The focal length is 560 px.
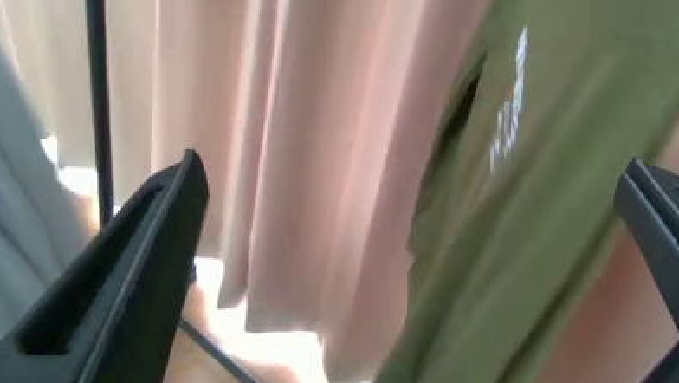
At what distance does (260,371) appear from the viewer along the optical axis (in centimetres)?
99.1

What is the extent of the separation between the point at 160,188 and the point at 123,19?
83.1 centimetres

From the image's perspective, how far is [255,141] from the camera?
844mm

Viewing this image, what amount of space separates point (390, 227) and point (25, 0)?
2.324 feet

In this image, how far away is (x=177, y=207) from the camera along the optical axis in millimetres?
135

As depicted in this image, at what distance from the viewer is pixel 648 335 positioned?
0.617m

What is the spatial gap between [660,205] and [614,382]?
25.53 inches

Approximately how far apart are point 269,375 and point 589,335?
1.801 feet

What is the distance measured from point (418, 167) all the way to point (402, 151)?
2.7 cm

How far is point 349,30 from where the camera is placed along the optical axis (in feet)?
2.102

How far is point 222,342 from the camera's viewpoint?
3.365 ft

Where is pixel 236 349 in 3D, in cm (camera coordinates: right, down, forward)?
(-18.1, 28.1, 101.7)

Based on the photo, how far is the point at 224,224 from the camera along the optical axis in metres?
0.990

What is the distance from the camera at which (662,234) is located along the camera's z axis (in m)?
0.129

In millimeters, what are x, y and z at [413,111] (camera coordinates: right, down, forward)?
(83, -88, 627)

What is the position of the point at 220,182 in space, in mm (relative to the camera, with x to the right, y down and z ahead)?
(-188, -13, 927)

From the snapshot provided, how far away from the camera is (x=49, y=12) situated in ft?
3.178
